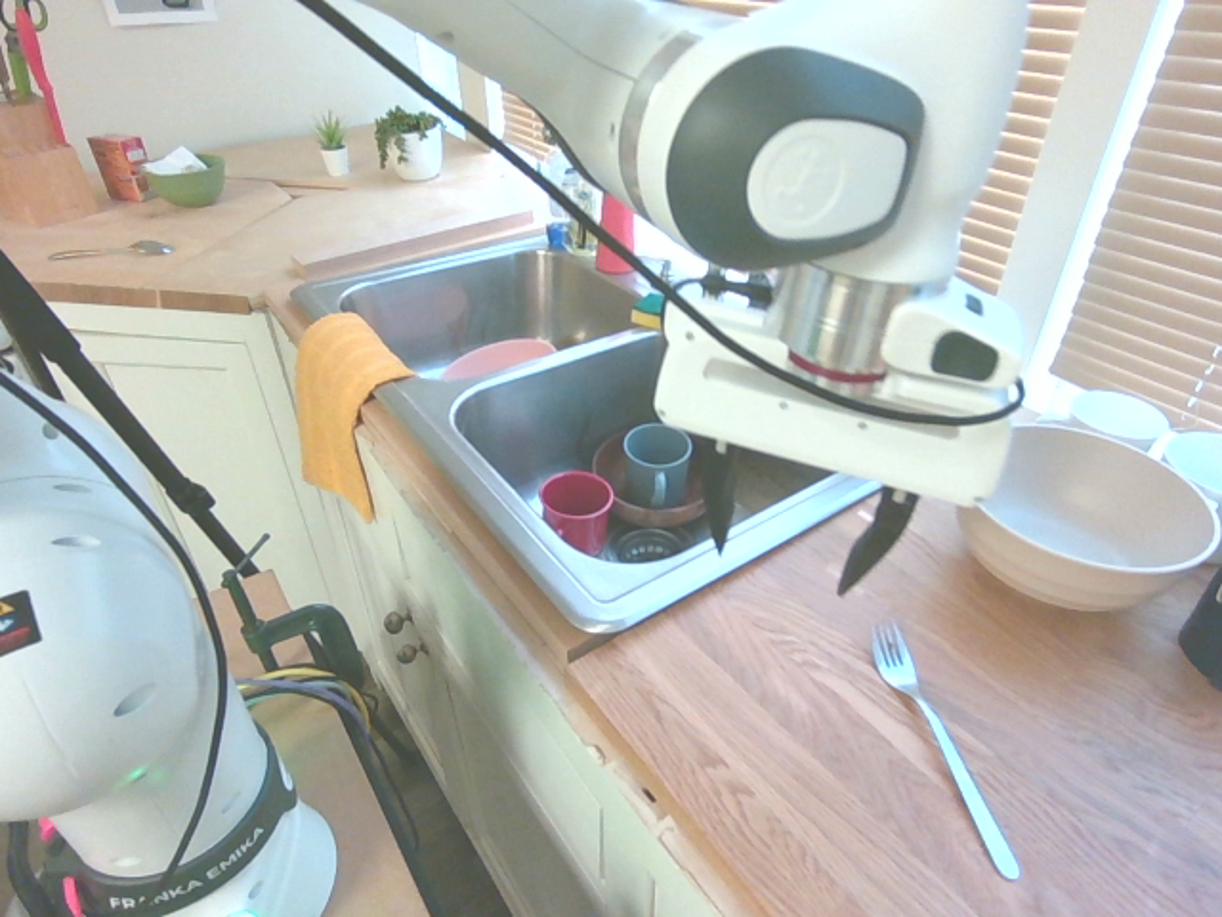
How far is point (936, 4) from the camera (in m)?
0.288
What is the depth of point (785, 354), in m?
0.410
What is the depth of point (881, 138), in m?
0.288
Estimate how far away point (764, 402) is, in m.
0.429
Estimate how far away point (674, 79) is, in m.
0.287
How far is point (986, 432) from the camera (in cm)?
39.1
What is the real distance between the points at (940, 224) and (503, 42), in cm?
21.5
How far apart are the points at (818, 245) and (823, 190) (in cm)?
2.3
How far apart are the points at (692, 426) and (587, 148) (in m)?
0.169
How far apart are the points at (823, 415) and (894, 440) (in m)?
0.040
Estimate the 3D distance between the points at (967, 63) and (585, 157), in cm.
17.8
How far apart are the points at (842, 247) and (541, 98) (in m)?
0.168
